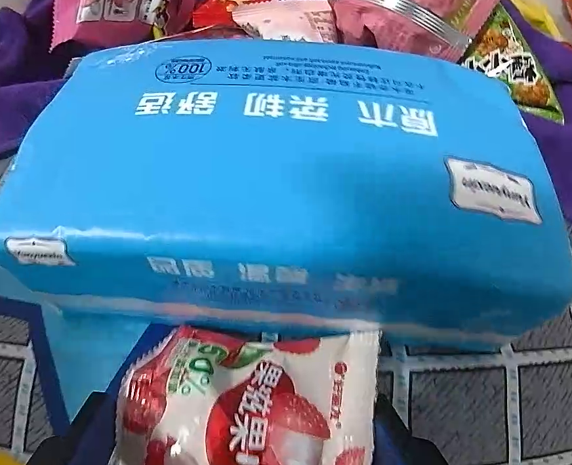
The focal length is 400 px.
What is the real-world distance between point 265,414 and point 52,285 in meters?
0.069

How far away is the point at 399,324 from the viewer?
10.3 cm

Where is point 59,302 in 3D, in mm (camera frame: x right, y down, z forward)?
(-71, 20, 112)

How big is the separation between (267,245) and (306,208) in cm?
1.2

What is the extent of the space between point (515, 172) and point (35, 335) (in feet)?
0.533

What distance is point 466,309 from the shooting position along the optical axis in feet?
0.302

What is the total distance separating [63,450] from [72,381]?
49 millimetres

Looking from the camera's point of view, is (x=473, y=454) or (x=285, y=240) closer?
(x=285, y=240)

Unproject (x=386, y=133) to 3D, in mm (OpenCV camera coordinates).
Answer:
(25, -25, 96)

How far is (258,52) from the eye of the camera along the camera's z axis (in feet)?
0.379

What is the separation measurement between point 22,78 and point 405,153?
21.0 cm

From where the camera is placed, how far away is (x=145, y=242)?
0.272ft

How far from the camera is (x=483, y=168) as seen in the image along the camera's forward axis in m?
0.093

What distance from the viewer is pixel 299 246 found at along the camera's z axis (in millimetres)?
83

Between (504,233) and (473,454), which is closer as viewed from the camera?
(504,233)

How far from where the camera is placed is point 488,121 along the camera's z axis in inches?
4.12

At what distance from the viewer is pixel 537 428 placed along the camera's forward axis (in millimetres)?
110

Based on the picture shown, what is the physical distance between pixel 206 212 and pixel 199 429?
5.4 cm

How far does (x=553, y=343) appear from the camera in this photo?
0.128m

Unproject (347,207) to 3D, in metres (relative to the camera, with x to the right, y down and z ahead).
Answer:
(0.013, -0.005, 0.086)

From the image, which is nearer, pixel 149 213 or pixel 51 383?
pixel 149 213
